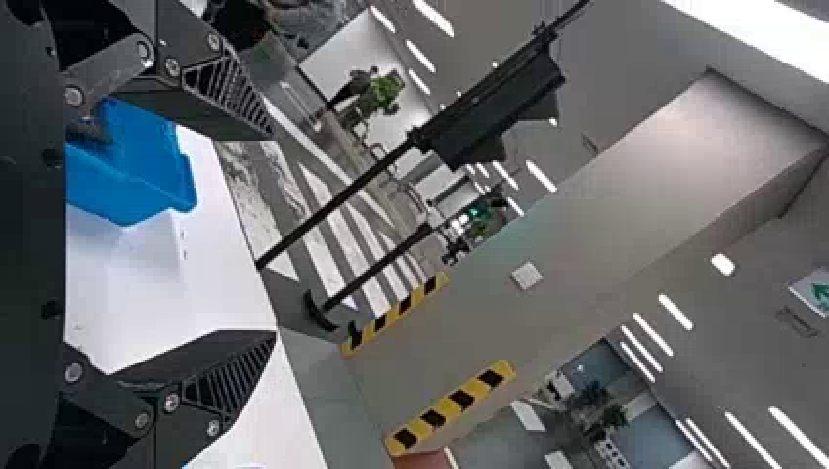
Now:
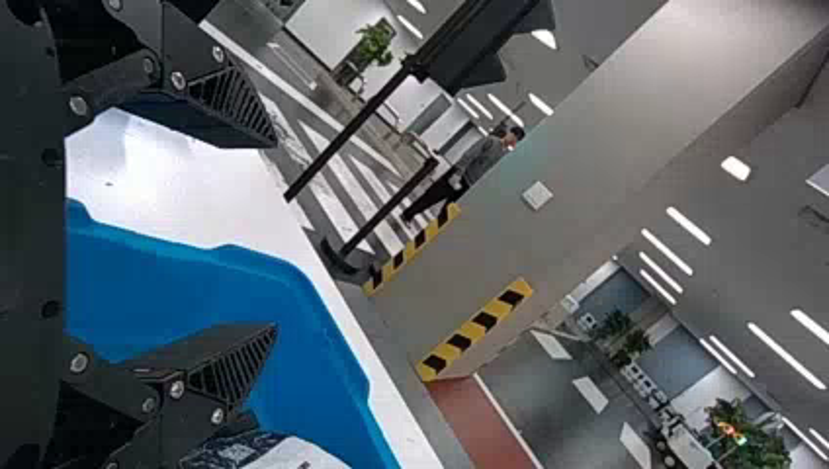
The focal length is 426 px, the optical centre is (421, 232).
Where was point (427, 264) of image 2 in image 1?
[409, 331]
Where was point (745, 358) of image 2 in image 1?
[721, 447]
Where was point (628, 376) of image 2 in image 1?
[602, 452]
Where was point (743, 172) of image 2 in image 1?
[728, 268]
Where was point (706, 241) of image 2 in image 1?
[688, 326]
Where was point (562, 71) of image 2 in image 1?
[561, 147]
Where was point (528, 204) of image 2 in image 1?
[517, 283]
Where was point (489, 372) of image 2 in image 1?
[460, 446]
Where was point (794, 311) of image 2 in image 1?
[772, 408]
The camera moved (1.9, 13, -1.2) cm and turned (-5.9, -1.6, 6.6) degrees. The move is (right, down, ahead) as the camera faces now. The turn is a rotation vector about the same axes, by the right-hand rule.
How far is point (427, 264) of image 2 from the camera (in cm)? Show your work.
In image 1: (409, 331)
Lens distortion: small
Corrected for the turn = (409, 331) rotated by (5.9, 1.6, -6.6) degrees = (430, 286)
Disparity in y = 286 - 264 = 22 px
Pixels from centre = 286 - 232 = 54 px
Depth = (focal length · move down - pixels from centre · move ahead) / disparity = (426 · 13 - 54 · (-1.2)) / 22 = (5538 - (-64.8)) / 22 = 5602.8 / 22 = 254.7 cm
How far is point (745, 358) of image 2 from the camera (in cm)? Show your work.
In image 1: (721, 447)
Lens distortion: small
Corrected for the turn = (721, 447) rotated by (5.9, 1.6, -6.6) degrees = (746, 363)
Disparity in y = 363 - 358 = 5 px, too small to triangulate
Depth ≈ 931.5 cm
